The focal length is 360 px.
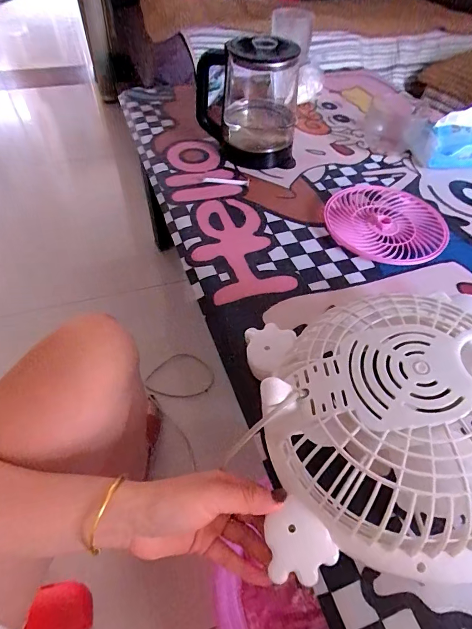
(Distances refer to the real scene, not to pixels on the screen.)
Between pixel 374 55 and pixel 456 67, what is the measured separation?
32.5cm

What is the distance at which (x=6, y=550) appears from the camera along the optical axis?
27.7cm

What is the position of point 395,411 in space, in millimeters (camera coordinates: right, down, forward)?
(104, 63, 234)

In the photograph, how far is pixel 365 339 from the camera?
0.268 m

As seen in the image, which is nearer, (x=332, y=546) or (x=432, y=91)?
(x=332, y=546)

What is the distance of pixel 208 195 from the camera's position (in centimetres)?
59.3

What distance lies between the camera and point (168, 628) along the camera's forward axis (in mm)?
610

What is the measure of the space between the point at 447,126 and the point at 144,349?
30.04 inches

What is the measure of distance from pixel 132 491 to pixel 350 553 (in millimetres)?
175

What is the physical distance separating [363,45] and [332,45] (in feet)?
0.441

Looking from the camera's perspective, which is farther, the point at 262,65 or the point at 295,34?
the point at 295,34

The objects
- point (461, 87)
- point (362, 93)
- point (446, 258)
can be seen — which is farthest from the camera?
point (461, 87)

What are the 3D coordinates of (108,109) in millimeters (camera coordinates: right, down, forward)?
(-573, -923, 1617)

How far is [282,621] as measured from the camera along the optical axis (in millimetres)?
589

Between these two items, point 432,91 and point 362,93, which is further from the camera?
point 432,91

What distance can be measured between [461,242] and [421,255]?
72 mm

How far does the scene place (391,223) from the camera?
0.553m

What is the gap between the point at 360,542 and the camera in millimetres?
263

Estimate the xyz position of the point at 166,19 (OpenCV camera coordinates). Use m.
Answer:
(-0.195, -0.829, 1.010)

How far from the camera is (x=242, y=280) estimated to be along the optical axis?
0.486 meters

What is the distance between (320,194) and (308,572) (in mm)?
532

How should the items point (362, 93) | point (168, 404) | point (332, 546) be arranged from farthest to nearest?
point (362, 93) → point (168, 404) → point (332, 546)

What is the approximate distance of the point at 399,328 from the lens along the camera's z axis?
0.268 meters
